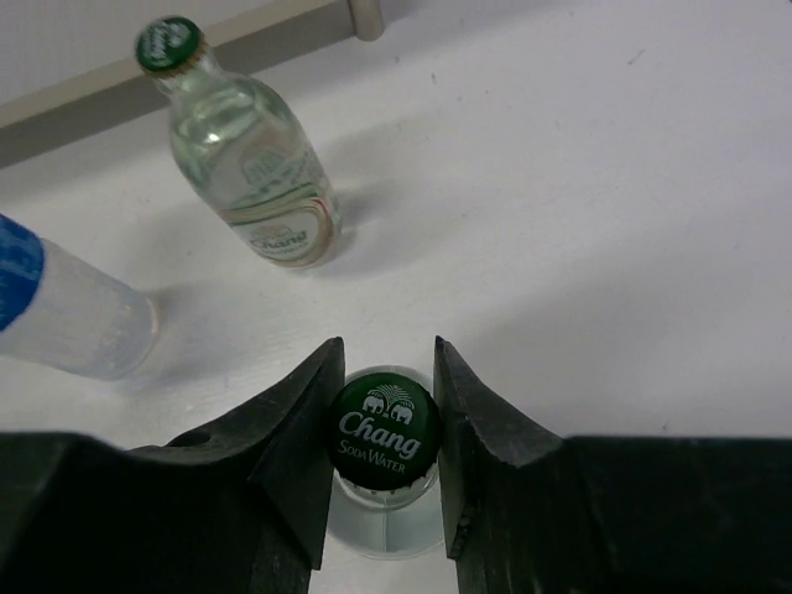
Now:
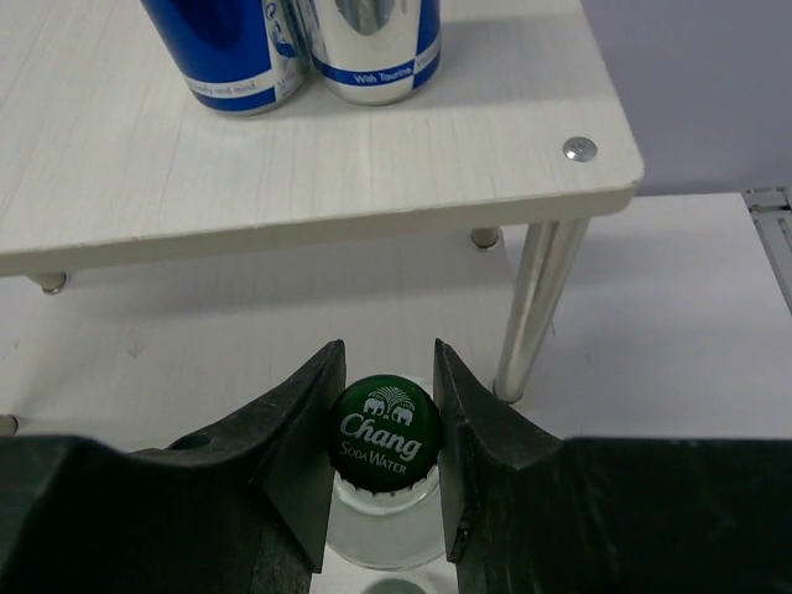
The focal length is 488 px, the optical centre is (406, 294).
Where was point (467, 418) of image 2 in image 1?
on the gripper
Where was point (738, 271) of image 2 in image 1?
out of view
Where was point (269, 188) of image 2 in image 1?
out of view
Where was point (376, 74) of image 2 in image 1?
out of view
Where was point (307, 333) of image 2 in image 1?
out of view
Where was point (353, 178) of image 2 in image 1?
out of view
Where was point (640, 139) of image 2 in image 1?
out of view
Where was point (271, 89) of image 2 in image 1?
out of view
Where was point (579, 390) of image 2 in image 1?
out of view
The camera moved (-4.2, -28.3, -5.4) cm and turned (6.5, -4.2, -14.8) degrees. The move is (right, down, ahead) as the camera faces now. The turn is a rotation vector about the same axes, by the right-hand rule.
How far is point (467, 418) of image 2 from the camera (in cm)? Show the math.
Same point in image 1: it moves with the camera, so can't triangulate
Depth ≈ 8.6 cm
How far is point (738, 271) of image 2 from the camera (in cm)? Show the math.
Same point in image 1: out of view, so can't triangulate
Depth ≈ 52.5 cm
